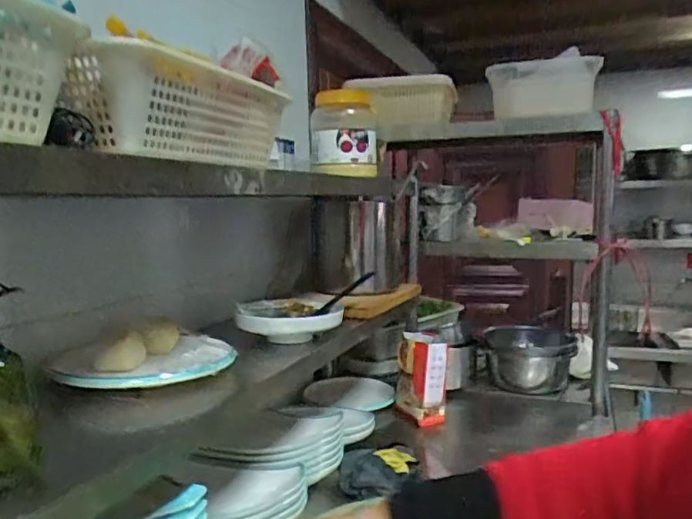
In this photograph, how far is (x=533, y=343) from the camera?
64.82 inches

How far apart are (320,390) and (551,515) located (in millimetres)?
1282

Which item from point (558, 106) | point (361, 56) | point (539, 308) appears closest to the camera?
point (558, 106)

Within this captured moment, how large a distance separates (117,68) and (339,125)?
0.71 m

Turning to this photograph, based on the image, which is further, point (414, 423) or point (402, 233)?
point (402, 233)

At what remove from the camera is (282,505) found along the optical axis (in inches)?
35.83

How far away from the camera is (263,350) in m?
1.01

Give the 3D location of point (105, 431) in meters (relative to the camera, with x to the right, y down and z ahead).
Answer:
(-0.293, 0.210, 0.688)

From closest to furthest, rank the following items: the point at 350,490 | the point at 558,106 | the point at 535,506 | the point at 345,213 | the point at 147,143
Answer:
the point at 535,506
the point at 147,143
the point at 350,490
the point at 345,213
the point at 558,106

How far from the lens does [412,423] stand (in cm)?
135.7

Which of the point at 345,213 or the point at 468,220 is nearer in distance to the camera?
the point at 345,213

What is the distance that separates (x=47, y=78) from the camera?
0.50m

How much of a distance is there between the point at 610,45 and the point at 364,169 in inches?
69.28

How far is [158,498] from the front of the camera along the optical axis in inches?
29.86

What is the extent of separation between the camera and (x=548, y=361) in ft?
4.87

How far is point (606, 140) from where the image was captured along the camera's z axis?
1.38m

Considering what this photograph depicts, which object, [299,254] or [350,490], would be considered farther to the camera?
[299,254]

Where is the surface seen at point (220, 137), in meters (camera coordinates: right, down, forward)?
(-0.168, -0.163, 0.754)

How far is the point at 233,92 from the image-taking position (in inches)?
29.15

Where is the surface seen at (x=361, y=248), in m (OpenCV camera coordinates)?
(0.038, -0.029, 1.443)

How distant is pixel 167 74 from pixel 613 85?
246.9 cm

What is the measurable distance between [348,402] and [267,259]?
51.5 centimetres

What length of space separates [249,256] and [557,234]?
86.7 centimetres
